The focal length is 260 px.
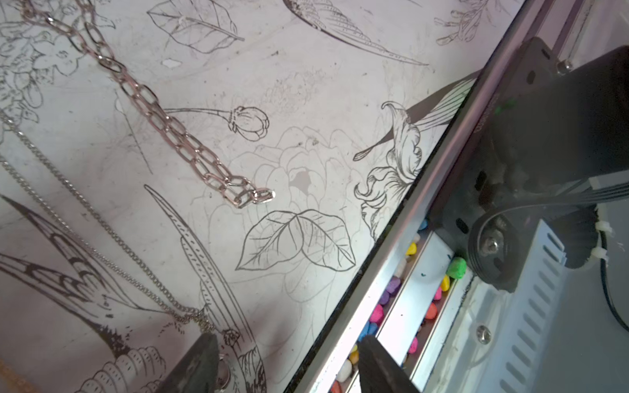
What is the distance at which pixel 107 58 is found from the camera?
4.82 inches

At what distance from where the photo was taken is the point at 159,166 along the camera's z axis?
12.3 cm

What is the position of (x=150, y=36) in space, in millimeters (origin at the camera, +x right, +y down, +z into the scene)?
(-87, -79, 132)

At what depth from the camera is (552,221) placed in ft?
0.705

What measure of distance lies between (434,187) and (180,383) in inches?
6.74

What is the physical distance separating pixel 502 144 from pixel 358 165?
10.8 centimetres

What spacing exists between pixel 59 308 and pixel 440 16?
298 mm

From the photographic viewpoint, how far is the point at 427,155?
0.621 feet

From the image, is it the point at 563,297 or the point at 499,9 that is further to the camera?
the point at 499,9

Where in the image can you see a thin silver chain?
[49, 182]

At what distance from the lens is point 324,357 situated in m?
0.137

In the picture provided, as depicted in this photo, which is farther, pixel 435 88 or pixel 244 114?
pixel 435 88

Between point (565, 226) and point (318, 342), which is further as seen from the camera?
point (565, 226)

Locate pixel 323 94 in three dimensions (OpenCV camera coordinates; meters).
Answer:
(0.004, -0.059, 0.166)

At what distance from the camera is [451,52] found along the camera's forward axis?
0.218 meters

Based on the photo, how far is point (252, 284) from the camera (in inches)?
5.09

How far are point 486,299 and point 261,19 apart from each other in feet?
0.711

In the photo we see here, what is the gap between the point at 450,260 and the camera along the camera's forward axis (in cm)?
17.8
